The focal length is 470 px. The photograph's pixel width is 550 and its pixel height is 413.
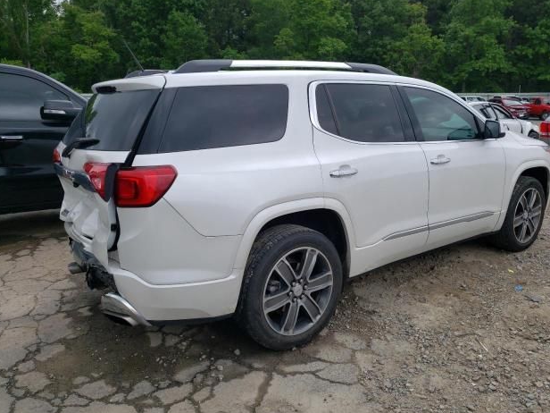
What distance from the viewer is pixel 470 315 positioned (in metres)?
3.40

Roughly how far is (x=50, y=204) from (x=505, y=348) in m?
4.48

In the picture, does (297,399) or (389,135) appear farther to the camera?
(389,135)

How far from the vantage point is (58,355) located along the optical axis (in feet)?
9.76

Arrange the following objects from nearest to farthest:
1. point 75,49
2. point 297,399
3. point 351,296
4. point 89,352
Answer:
1. point 297,399
2. point 89,352
3. point 351,296
4. point 75,49

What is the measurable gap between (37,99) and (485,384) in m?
4.93

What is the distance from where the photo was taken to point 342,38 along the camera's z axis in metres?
50.7

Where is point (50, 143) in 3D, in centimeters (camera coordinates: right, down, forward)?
(-236, -66, 499)

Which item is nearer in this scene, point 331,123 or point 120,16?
point 331,123

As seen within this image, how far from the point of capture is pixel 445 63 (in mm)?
48428

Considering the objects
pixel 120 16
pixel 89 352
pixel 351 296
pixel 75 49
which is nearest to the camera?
pixel 89 352

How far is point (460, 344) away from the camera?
9.90ft

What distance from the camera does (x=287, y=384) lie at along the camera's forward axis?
2.64 meters

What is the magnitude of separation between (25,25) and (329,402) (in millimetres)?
48707

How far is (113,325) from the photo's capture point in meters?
3.34

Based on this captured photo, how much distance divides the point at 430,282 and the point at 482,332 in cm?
84

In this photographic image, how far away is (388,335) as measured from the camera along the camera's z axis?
124 inches

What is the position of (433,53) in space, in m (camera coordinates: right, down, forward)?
(15.74, -15.21, 46.76)

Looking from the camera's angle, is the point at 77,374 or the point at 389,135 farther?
the point at 389,135

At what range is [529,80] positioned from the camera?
4934cm

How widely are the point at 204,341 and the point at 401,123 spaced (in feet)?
6.92

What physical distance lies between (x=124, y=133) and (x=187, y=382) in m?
1.43

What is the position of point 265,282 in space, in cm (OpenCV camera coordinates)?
(-5, 43, 272)
